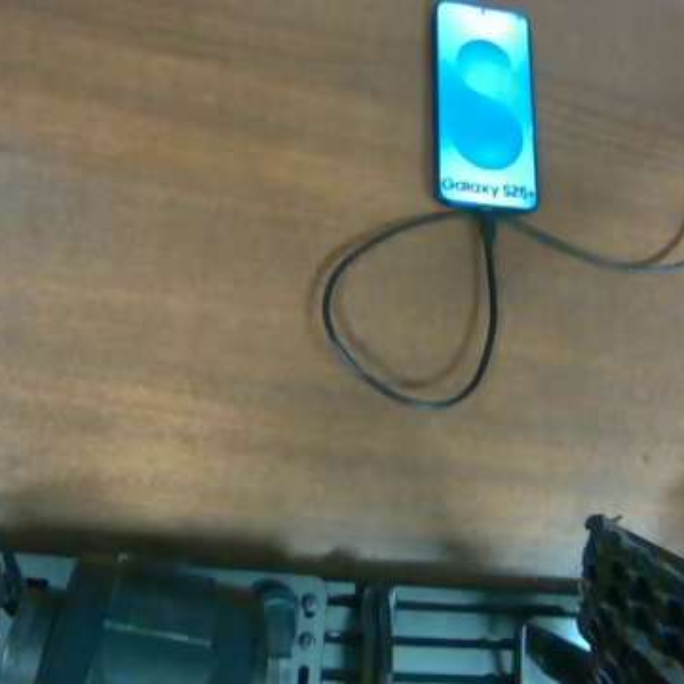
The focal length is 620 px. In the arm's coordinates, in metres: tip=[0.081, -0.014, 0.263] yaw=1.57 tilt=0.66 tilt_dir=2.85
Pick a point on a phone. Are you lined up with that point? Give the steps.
Phone: pixel (487, 164)
Going straight down, the gripper lands at: (191, 478)
Offset right in the picture ~ 0.194 m
Offset up in the picture ~ 0.212 m
Picture right, in the arm's axes = (cos(yaw), sin(yaw)) = (cos(1.57), sin(1.57)) = (0.001, 1.000)
Picture up, in the arm's axes = (-sin(yaw), cos(yaw)) = (-1.000, 0.001)
Move = offset right * picture right + offset up * picture up = 0.194 * (0.001, 1.000) + 0.212 * (-1.000, 0.001) = (-0.212, 0.194) m
New position = tip + move = (0.081, -0.014) + (-0.212, 0.194) = (-0.131, 0.180) m
Distance to move = sqrt((-0.212)**2 + 0.194**2) = 0.287 m
Lined up (within 0.02 m)? 0.287 >= 0.02, so no
